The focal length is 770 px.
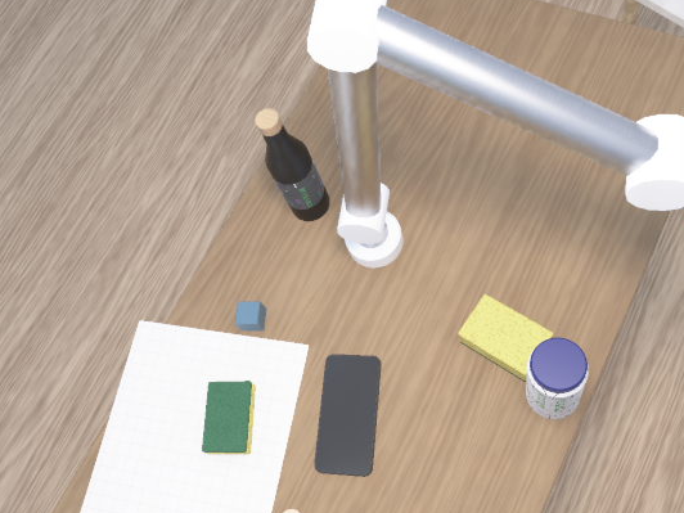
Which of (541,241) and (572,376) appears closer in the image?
(572,376)

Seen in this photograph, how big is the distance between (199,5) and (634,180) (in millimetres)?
1811

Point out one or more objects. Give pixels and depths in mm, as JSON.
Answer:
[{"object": "bottle", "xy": [292, 169], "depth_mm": 1024}, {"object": "sponge", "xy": [229, 418], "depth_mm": 1032}, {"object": "cube", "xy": [251, 315], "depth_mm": 1076}]

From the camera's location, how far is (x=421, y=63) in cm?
66.4

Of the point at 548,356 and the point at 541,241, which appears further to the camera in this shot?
the point at 541,241

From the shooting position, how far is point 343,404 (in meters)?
1.03

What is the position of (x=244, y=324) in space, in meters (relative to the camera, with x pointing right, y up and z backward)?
(-0.135, -0.095, -1.077)

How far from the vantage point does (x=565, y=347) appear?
2.828 feet

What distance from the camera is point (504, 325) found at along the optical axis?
0.99 m

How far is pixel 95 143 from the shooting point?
2119mm

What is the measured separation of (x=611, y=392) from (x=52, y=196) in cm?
148.4

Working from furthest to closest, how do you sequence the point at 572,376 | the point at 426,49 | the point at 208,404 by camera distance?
the point at 208,404 → the point at 572,376 → the point at 426,49

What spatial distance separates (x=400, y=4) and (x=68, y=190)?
117.0 cm

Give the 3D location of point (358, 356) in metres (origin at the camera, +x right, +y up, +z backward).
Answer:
(0.022, -0.136, -1.048)

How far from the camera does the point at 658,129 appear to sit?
2.284ft

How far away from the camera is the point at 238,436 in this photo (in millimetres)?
1019

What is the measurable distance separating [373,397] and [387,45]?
51.5 cm

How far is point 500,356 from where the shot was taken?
38.53 inches
